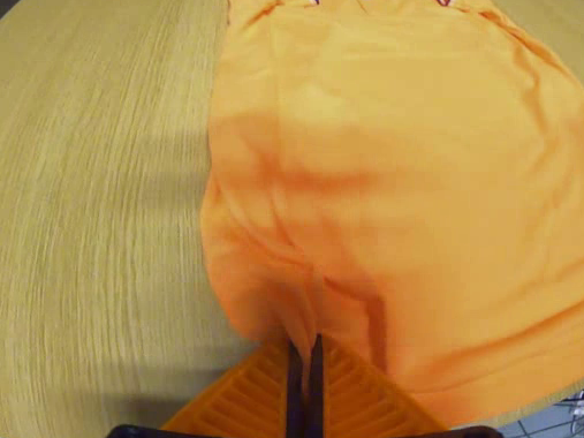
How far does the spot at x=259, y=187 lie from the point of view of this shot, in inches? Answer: 8.1
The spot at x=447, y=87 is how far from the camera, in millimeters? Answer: 245
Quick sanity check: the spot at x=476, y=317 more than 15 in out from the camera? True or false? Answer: False.
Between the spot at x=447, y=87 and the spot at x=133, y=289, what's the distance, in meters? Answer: 0.264
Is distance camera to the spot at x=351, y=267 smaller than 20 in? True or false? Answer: True.
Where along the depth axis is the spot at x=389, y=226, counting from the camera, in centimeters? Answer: 19.3
